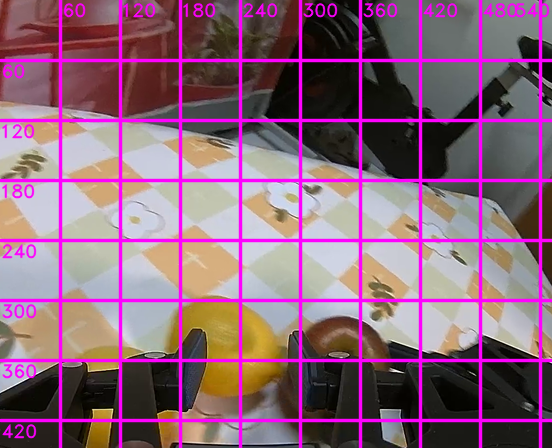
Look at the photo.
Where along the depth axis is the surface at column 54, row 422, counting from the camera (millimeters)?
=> Approximately 57 mm.
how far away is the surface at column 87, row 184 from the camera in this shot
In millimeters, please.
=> Approximately 291 mm.
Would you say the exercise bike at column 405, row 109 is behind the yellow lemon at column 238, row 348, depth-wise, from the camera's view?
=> Yes.
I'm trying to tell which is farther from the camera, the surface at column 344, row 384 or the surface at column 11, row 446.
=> The surface at column 344, row 384.
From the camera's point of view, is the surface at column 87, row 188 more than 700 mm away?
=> No.
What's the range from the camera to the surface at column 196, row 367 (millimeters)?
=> Approximately 120 mm.
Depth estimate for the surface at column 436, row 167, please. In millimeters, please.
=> Approximately 1149 mm.
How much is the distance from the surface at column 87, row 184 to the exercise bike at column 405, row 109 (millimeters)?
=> Approximately 986 mm.
